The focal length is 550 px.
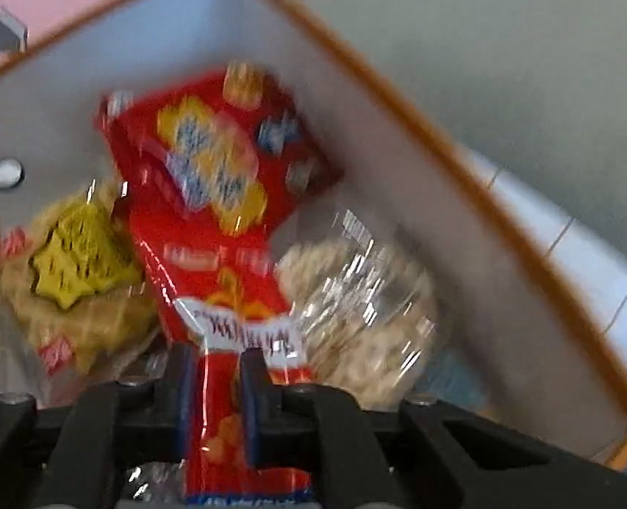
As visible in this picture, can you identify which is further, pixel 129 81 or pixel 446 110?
pixel 446 110

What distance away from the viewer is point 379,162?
0.227 meters

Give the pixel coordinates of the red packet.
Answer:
[221,322]

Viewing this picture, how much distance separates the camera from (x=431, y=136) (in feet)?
0.569

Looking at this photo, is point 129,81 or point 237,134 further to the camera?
point 129,81

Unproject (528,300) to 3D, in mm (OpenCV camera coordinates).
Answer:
(66, 14, 159)

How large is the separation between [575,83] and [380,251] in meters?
0.199

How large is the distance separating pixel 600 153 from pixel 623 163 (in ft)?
0.050

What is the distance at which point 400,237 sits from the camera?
0.231 meters

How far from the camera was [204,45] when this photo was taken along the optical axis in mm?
302

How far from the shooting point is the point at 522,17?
1.153 ft

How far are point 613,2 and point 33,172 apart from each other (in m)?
0.428

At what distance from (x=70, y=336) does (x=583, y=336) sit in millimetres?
201

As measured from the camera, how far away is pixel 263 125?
26.4cm

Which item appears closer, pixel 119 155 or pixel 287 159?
pixel 119 155

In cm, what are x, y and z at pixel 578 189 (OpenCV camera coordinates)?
(15.1, -3.4, 28.4)

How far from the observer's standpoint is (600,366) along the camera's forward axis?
0.132 metres

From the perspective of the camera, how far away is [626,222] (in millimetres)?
268
